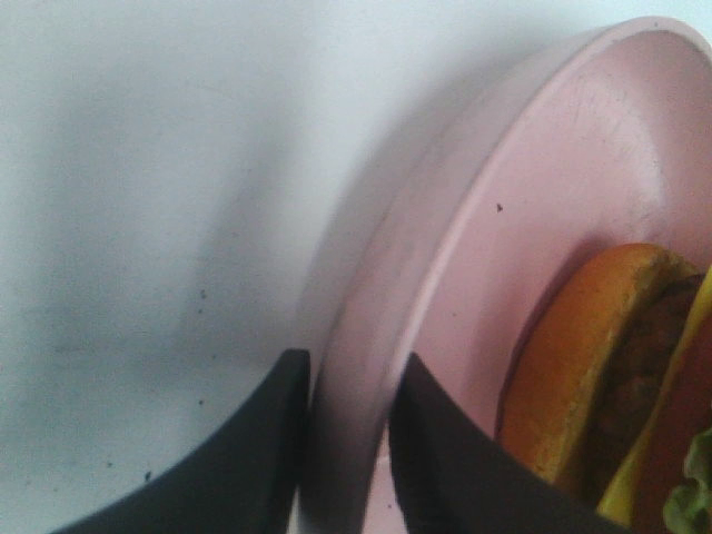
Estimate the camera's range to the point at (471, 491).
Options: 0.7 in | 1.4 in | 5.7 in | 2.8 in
2.8 in
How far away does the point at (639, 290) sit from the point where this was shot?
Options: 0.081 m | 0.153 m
0.153 m
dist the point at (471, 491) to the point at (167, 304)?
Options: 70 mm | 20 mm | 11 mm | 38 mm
70 mm
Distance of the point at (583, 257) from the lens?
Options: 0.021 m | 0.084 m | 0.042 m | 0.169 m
0.169 m
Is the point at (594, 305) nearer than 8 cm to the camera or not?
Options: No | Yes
No
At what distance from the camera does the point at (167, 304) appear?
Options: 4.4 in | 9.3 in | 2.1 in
4.4 in
